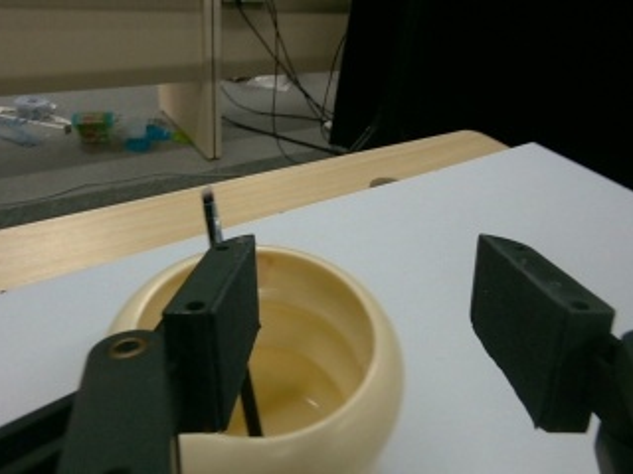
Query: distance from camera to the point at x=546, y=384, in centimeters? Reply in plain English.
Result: Measured from the camera, the point at x=546, y=384 is 7.4 centimeters away.
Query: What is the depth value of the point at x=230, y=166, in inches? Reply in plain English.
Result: The z-distance from the camera to the point at x=230, y=166 is 68.1 inches.
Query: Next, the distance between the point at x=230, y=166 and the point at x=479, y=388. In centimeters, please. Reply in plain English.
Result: The segment joining the point at x=230, y=166 and the point at x=479, y=388 has a length of 158.7 centimeters.
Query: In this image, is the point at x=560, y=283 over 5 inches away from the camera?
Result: no
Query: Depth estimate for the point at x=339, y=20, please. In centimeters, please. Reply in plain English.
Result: The point at x=339, y=20 sits 163.9 centimeters from the camera.
